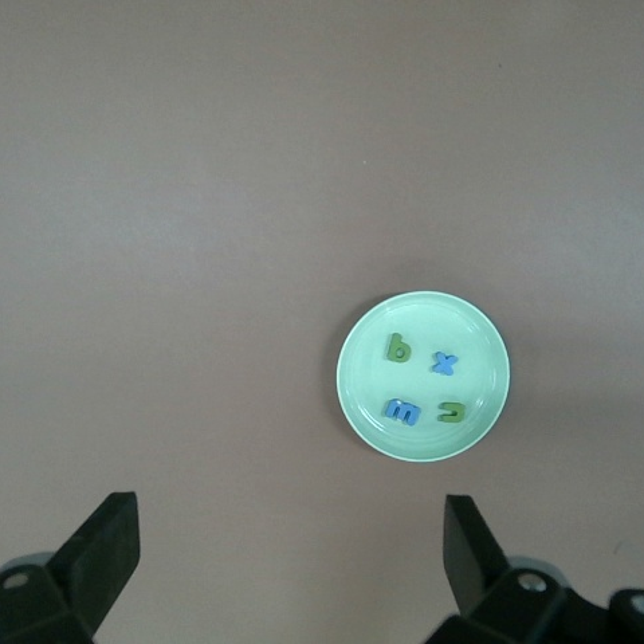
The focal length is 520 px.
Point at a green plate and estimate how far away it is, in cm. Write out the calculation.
Position in the image: (421, 405)
Edge pixels: (337, 376), (509, 376)
Size in pixels = 509 − 337 = 172 px
Real size ≈ 19.9 cm
Depth = focal length × real size ÷ size in pixels = 520 × 19.9 ÷ 172 = 60.2 cm
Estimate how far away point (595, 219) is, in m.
0.609
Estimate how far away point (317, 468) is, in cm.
63.8
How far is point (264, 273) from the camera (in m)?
0.612
